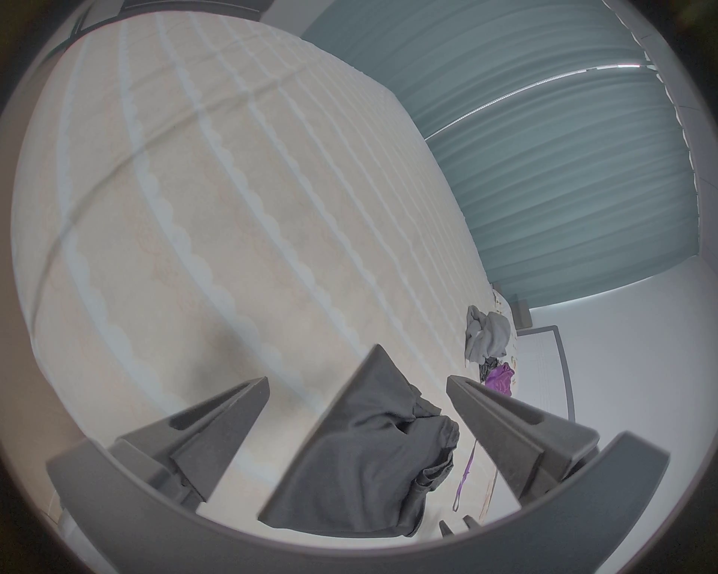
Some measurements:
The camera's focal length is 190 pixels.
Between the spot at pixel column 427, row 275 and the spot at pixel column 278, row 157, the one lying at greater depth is the spot at pixel column 427, row 275.
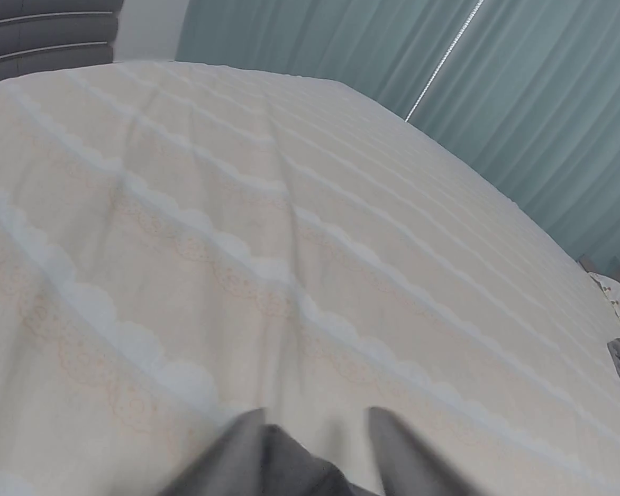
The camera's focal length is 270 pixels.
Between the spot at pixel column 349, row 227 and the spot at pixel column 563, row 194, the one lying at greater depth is the spot at pixel column 563, row 194.
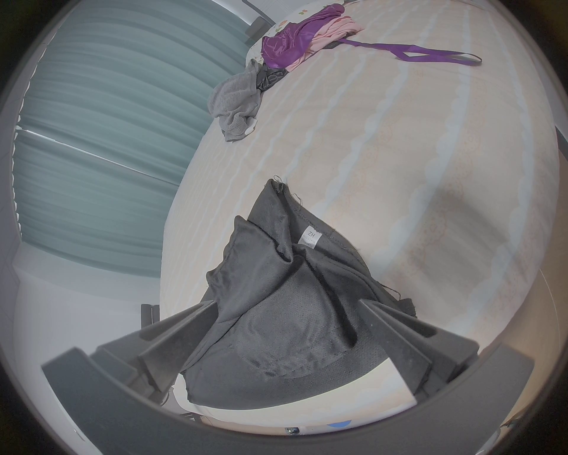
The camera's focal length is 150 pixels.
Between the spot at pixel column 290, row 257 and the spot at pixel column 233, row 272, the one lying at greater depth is the spot at pixel column 233, row 272.
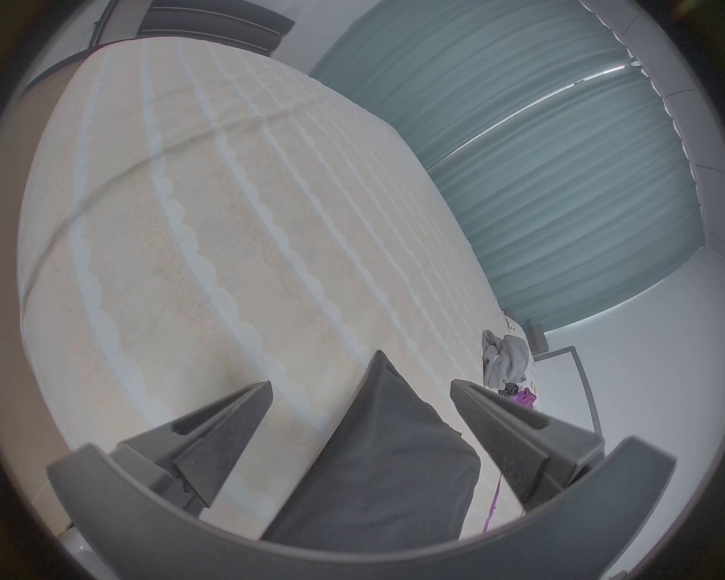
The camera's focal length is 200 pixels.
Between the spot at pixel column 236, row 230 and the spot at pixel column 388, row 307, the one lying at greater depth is the spot at pixel column 388, row 307.
